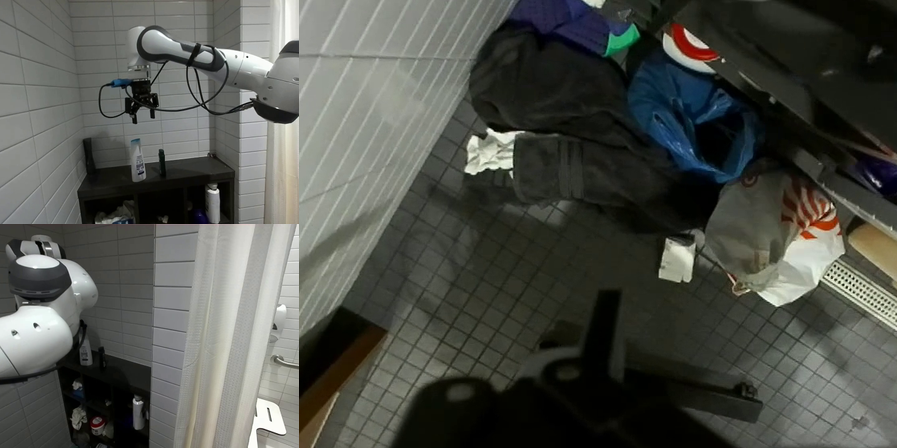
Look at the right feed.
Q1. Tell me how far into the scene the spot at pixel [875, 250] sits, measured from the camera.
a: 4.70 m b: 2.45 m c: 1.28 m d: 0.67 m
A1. c: 1.28 m

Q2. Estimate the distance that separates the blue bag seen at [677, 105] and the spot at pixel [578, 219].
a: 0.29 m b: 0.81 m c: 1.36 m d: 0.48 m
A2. d: 0.48 m

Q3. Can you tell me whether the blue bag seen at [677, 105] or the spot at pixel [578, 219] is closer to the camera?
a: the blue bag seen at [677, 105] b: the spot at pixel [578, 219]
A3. a: the blue bag seen at [677, 105]

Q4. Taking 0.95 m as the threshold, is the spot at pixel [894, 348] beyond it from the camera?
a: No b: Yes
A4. b: Yes

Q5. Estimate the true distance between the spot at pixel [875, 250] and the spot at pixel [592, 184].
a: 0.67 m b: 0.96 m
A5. a: 0.67 m

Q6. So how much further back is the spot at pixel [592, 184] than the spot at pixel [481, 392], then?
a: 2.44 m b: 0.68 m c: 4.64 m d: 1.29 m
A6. d: 1.29 m

